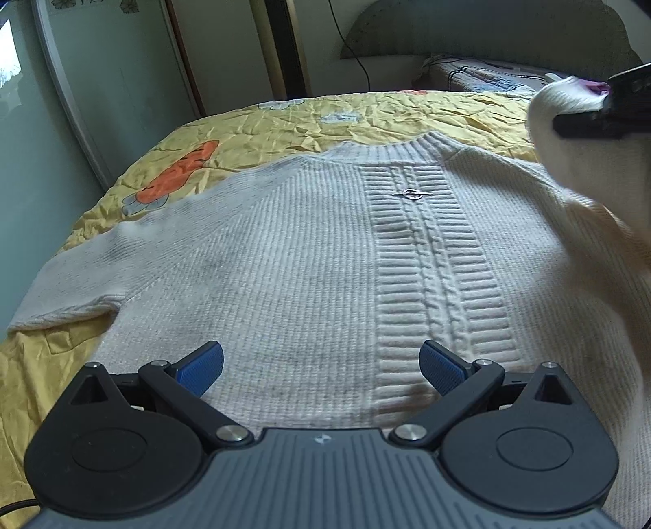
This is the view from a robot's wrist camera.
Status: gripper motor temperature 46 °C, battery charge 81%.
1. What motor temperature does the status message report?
46 °C
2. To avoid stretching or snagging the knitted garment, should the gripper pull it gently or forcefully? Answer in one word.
Gently
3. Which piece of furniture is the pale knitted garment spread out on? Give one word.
Bed
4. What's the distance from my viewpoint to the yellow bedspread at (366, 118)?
0.470m.
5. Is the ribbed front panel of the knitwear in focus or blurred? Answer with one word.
Focused
